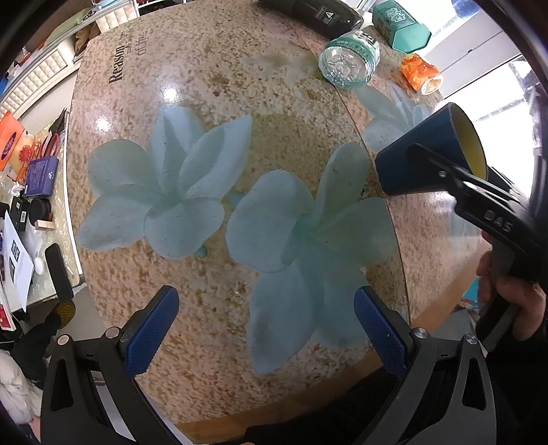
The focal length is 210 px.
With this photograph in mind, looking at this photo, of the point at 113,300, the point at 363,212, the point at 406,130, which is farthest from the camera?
the point at 406,130

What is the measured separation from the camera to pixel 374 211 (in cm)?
20.5

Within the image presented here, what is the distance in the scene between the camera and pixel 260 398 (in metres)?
0.171

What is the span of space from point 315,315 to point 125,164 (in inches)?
9.16

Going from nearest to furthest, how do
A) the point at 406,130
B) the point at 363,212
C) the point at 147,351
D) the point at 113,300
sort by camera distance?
the point at 147,351, the point at 113,300, the point at 363,212, the point at 406,130

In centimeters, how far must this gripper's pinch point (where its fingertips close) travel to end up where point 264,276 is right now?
5.0

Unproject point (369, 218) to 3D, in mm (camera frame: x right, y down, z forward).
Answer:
(104, -10, 203)

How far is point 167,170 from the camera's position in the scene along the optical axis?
0.548ft

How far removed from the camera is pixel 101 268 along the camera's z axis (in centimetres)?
14.9

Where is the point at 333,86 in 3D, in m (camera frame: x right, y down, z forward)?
(0.078, -0.172, 0.206)

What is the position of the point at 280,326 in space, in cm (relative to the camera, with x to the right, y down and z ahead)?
(1.0, 9.1, 18.0)

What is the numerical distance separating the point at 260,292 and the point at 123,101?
0.248m

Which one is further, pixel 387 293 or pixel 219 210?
pixel 387 293

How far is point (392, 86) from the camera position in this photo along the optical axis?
23.1 centimetres

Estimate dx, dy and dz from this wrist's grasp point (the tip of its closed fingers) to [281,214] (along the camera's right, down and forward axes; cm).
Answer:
(1.1, -4.6, 5.4)

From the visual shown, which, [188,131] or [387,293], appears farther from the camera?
[387,293]

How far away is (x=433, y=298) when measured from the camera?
222 millimetres

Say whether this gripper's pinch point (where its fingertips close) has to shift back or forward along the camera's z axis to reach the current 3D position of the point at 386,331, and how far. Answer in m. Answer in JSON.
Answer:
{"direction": "back", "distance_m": 0.058}

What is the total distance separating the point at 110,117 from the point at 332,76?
0.253m

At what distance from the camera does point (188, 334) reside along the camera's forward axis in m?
0.163

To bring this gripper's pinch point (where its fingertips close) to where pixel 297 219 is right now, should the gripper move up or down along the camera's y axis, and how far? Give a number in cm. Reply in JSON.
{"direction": "up", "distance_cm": 4.2}

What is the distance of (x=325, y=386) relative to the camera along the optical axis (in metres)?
0.186

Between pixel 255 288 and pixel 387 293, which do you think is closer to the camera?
pixel 255 288

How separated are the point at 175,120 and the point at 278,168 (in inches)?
4.44

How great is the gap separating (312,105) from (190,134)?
0.131 metres

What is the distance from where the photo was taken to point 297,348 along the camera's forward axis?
0.596 feet

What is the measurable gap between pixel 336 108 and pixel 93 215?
280 millimetres
